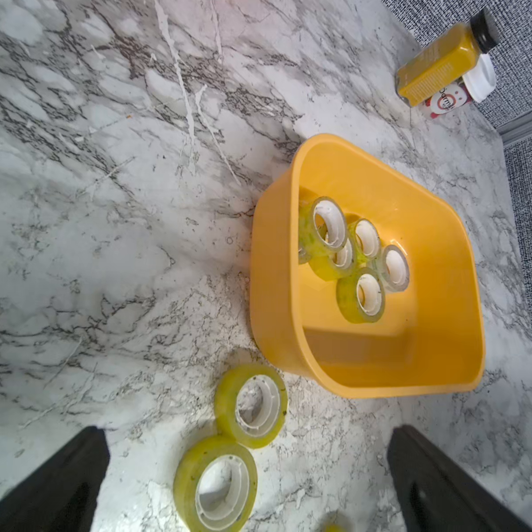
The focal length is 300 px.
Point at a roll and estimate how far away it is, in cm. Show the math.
Position in the image: (249, 403)
Endpoints: (215, 397), (286, 413)
Size in the image = sqrt((286 - 215)^2 + (413 - 397)^2) = 73 px
Physical size: about 4.8 cm
Depth = focal length * physical size / size in the image = 300 * 4.8 / 73 = 19.7 cm
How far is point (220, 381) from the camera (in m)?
0.193
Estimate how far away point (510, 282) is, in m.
0.512
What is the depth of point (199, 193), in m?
0.209
